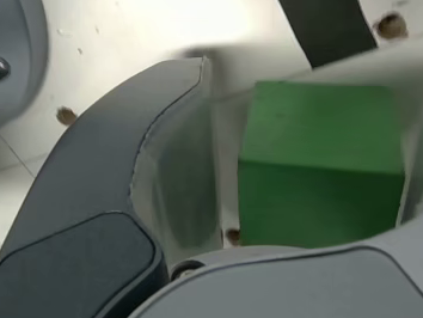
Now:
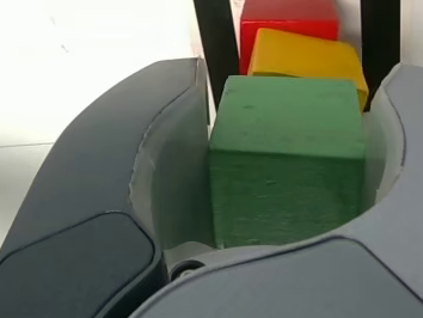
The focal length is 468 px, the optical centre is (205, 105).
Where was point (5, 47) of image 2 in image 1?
out of view
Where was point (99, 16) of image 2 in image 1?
out of view
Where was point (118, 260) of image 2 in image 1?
on the gripper
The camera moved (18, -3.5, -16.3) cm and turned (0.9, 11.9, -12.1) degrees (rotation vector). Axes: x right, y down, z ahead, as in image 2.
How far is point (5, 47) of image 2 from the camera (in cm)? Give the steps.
In image 1: out of view, so can't triangulate
Depth by eye ~ 26.2 cm
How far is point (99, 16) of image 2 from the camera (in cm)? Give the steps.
In image 1: out of view, so can't triangulate
Depth by eye ~ 24.5 cm
